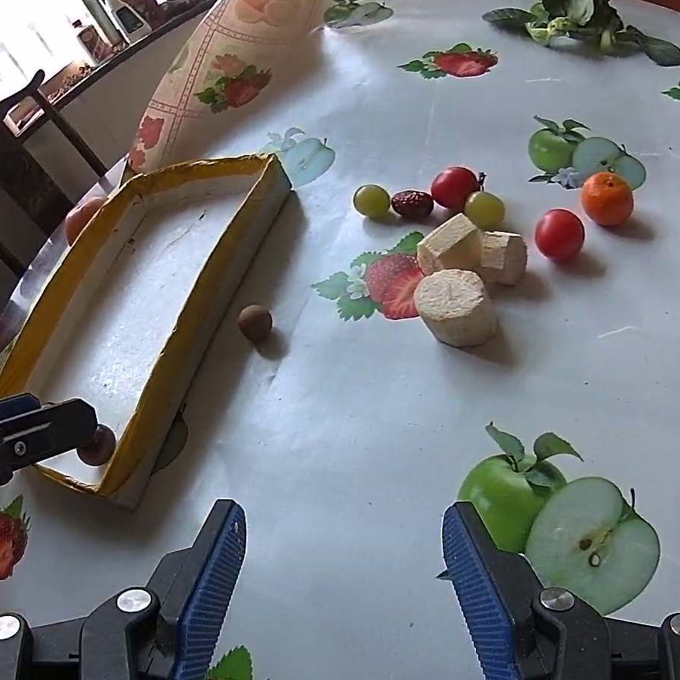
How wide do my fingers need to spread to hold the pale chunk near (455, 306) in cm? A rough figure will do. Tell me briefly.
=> In reality, the pale chunk near (455, 306) is 3 centimeters wide.
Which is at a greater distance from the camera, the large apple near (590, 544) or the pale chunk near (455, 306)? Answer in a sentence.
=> Comparing how far the large apple near (590, 544) and the pale chunk near (455, 306) are from the camera, the farther is the pale chunk.
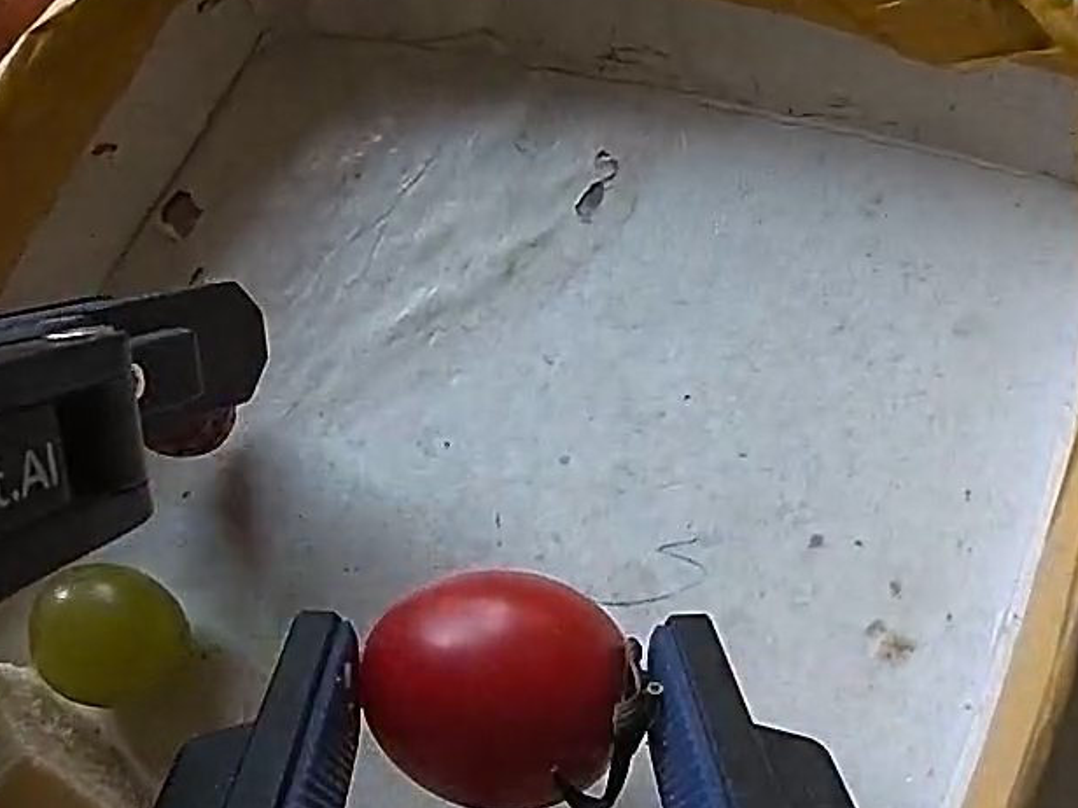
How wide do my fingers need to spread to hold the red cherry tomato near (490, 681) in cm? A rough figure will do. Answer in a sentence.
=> In reality, the red cherry tomato near (490, 681) is 3 centimeters wide.
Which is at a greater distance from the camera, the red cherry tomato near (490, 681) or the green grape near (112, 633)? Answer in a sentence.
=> Comparing how far the red cherry tomato near (490, 681) and the green grape near (112, 633) are from the camera, the farther is the green grape.
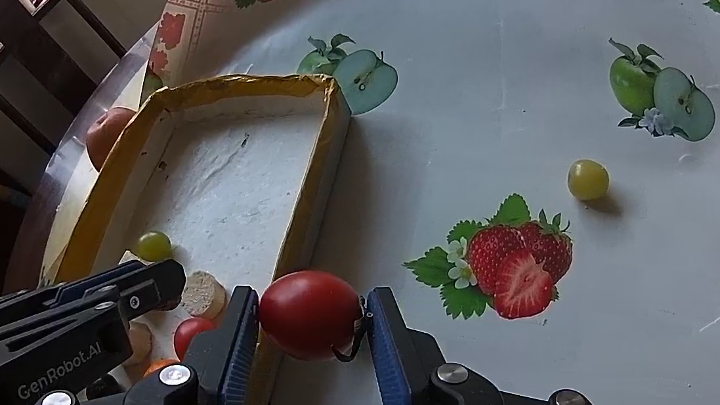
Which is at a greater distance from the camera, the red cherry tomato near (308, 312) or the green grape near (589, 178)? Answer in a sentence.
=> Comparing how far the red cherry tomato near (308, 312) and the green grape near (589, 178) are from the camera, the farther is the green grape.
